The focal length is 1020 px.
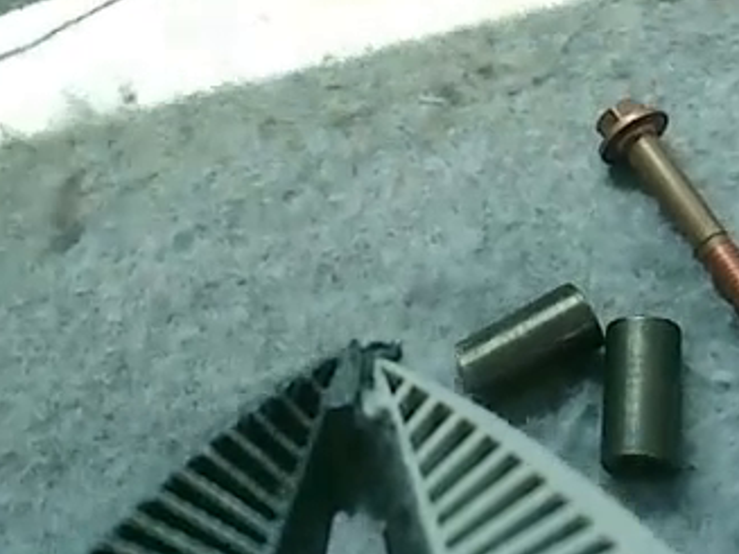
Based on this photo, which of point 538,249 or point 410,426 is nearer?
point 410,426

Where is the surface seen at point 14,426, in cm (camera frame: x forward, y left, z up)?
(27.9, 9.4, -3.9)

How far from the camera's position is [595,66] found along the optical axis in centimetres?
29.5

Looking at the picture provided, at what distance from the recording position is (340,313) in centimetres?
27.4

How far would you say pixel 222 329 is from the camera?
279mm

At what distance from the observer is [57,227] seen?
30.8 centimetres

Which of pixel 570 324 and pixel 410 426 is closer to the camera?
pixel 410 426

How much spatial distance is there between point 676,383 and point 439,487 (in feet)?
0.474

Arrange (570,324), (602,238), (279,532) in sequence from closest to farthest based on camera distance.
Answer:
1. (279,532)
2. (570,324)
3. (602,238)

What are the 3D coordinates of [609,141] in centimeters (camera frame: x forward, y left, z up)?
(26.5, -6.3, 3.6)

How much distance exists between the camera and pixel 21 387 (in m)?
0.284

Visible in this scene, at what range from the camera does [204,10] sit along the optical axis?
34.1cm

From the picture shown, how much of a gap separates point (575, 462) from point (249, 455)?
0.149m

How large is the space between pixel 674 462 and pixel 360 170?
0.121 meters

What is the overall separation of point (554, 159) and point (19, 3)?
0.203 meters

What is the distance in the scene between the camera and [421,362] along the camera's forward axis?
0.261 m

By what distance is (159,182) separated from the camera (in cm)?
30.8

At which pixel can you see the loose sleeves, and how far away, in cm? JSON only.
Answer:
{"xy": [532, 340], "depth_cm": 24.2}
